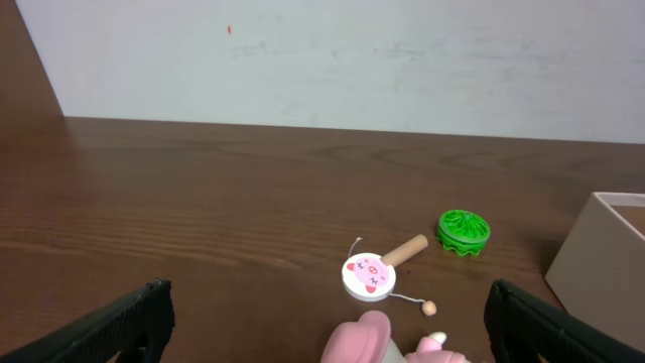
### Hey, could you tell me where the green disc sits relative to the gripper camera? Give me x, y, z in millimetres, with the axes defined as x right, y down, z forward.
(145, 50, 340)

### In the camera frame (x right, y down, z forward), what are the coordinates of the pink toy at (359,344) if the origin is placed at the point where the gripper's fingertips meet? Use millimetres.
(21, 66, 106)

